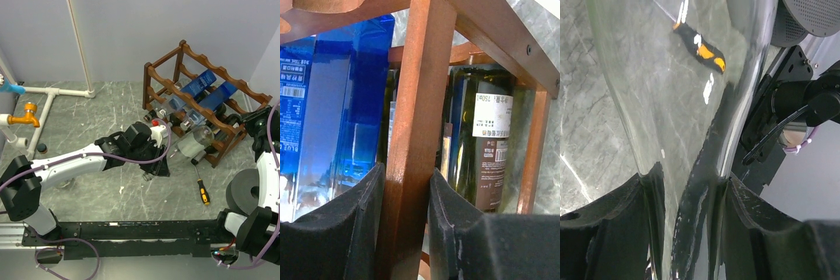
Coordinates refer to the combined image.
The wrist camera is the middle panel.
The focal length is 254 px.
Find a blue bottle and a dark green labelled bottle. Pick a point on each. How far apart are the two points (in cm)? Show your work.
Blue bottle: pixel (321, 110), depth ≈ 24.7 cm
Dark green labelled bottle: pixel (484, 134), depth ≈ 25.5 cm
Gap in the image plane ≈ 16.3 cm
Depth gap = 25.5 - 24.7 = 0.8 cm
Distance = sqrt(gap in the image plane^2 + depth gap^2) = sqrt(16.3^2 + 0.8^2) = 16.3 cm
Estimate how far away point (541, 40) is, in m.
0.31
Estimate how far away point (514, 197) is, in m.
0.32
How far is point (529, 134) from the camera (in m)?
0.28
